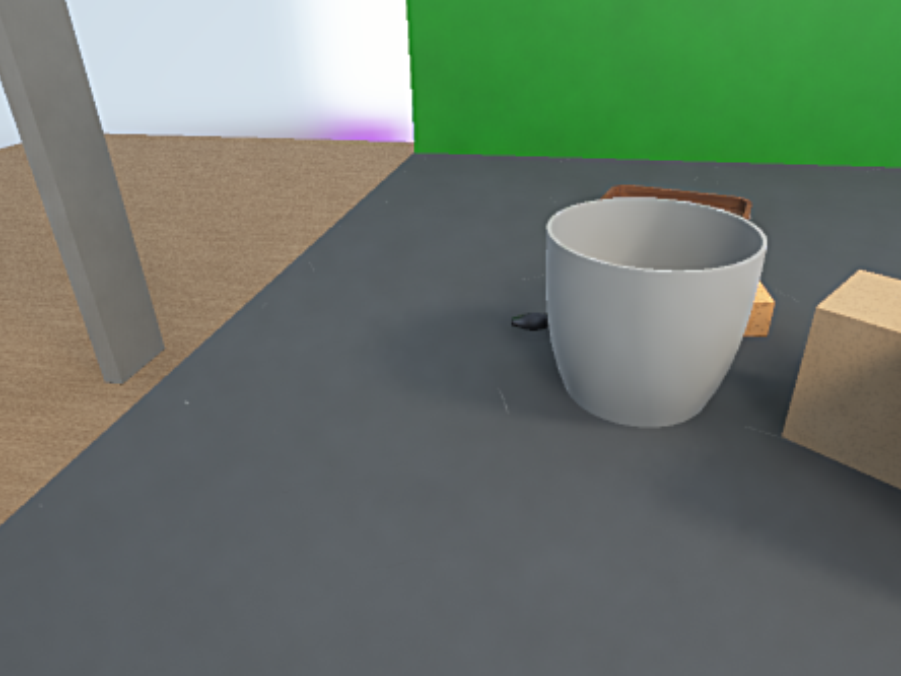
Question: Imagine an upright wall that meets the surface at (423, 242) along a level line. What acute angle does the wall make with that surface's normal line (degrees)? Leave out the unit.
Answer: 0

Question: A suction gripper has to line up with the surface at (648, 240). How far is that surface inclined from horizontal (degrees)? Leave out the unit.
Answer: 88

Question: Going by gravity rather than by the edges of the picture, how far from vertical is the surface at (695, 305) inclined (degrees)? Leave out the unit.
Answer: 1

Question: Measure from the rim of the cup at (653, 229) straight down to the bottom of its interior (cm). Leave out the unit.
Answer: 7

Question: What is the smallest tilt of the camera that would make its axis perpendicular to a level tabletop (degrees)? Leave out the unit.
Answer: 60

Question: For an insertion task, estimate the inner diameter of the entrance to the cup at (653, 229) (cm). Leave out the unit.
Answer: 9

